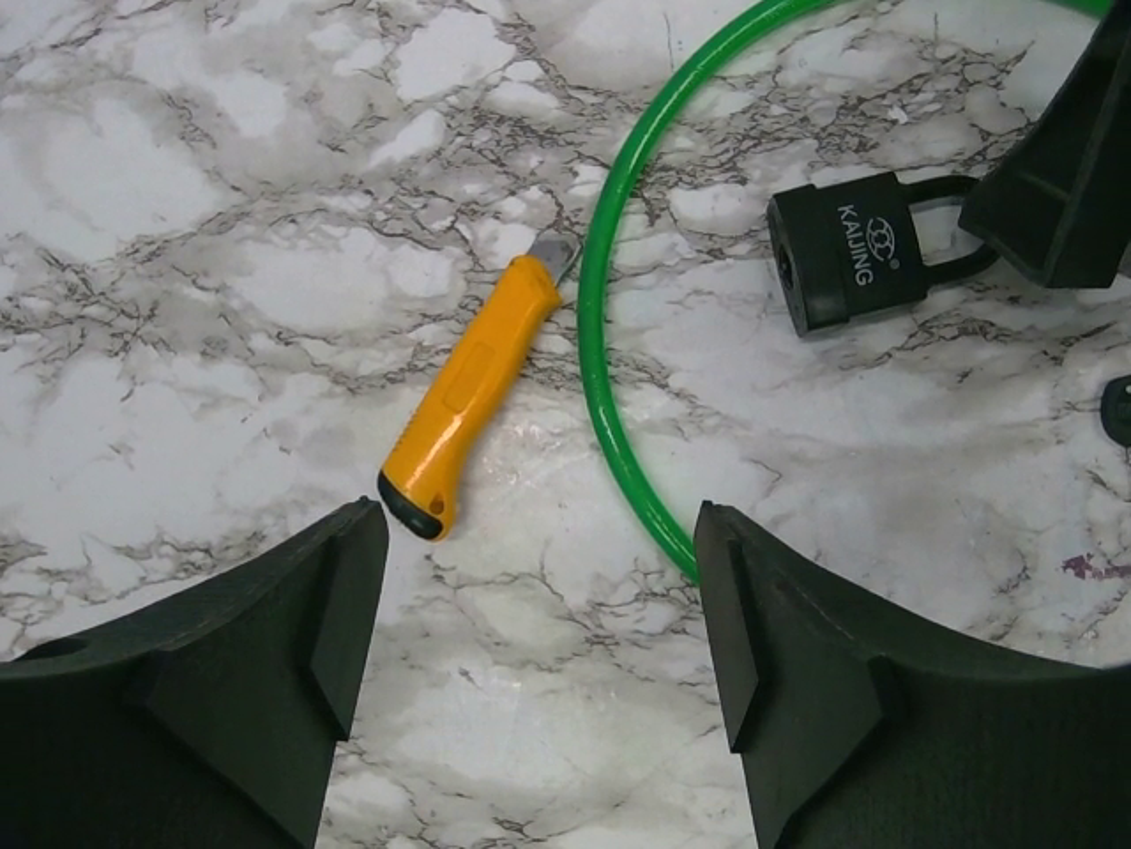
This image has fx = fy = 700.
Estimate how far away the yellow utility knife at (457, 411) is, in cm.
30.6
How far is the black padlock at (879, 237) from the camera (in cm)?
27.1
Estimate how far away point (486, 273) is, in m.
0.32
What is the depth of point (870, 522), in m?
0.28
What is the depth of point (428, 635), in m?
0.31
